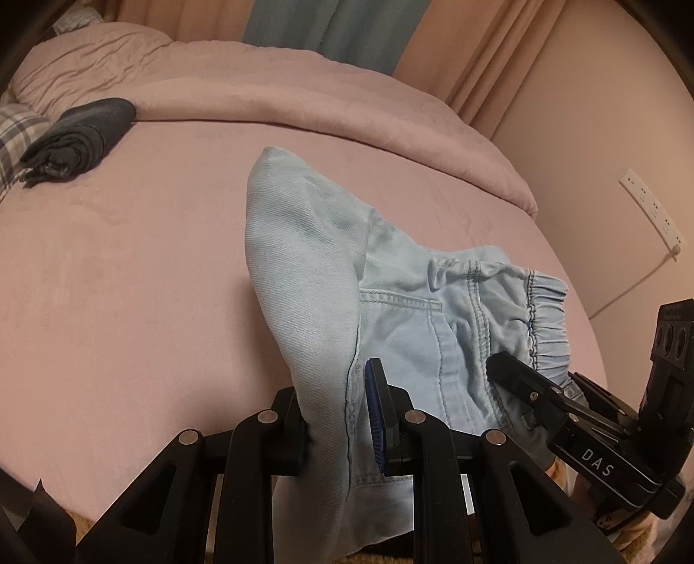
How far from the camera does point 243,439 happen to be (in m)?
0.061

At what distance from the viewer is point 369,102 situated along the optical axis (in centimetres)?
51.0

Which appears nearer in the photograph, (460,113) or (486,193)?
(486,193)

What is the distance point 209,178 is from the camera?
0.947 ft

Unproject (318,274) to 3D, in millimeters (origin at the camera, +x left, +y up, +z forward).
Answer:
(12, 10, 107)

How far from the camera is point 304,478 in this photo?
0.255 feet

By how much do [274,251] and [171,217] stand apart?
0.708 feet

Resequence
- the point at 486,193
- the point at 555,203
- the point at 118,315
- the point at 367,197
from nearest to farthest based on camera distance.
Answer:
the point at 118,315 → the point at 367,197 → the point at 486,193 → the point at 555,203

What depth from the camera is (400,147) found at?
20.84 inches

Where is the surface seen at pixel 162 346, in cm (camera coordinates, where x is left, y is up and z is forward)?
(13.5, -3.5, 16.0)

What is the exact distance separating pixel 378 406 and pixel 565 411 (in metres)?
0.141

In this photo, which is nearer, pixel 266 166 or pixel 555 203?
pixel 266 166

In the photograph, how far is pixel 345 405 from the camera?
0.297 ft

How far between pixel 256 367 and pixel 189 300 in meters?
0.078

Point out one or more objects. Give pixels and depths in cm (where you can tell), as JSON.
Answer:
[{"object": "pink bed", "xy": [129, 260], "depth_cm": 18.7}, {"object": "pink duvet", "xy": [303, 95], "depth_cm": 44.1}, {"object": "folded dark garment", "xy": [82, 134]}, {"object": "wall socket strip", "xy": [651, 208]}]

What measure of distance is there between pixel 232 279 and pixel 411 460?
0.664ft

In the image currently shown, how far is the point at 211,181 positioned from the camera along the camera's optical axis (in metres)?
0.285

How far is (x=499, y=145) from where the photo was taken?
42.30 inches
